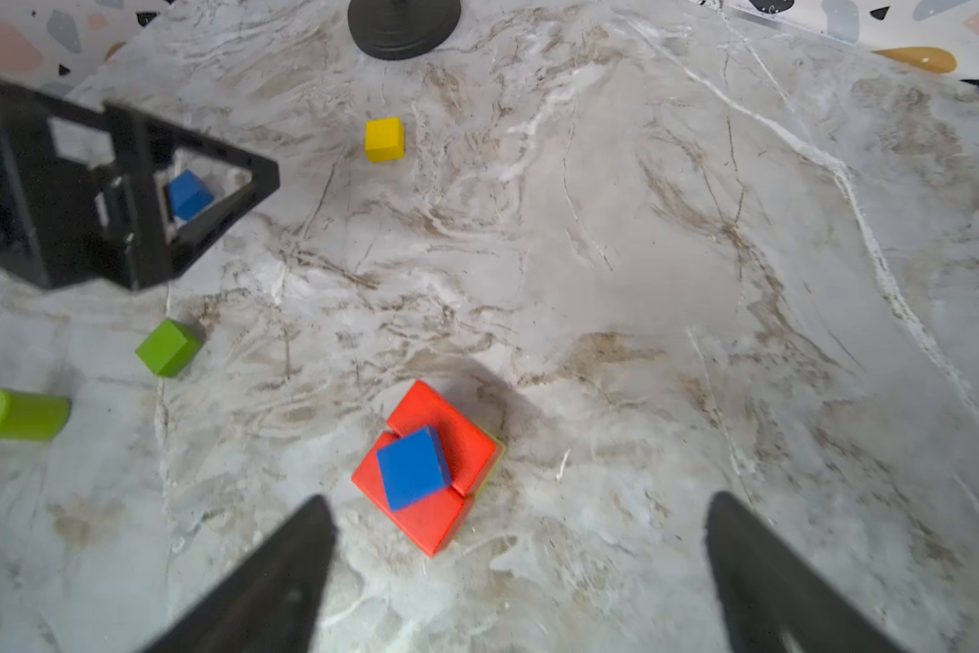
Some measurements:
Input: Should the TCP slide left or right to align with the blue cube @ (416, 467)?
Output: Pretty sure it's left.
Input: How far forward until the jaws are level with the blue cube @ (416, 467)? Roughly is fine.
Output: 9 centimetres.
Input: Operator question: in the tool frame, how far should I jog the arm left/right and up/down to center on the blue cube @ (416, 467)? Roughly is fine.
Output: It's 5 centimetres to the left and 9 centimetres down.
